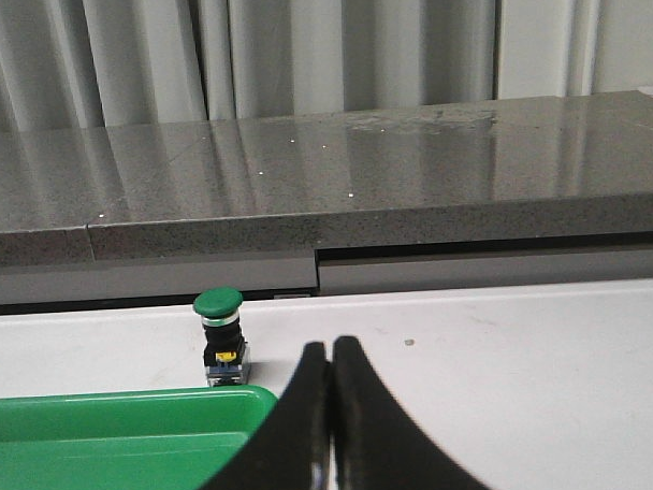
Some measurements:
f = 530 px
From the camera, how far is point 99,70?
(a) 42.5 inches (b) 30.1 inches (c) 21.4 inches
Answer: (a)
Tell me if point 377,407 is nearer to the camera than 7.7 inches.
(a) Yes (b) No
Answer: (a)
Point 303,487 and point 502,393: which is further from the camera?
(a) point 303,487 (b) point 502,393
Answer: (b)
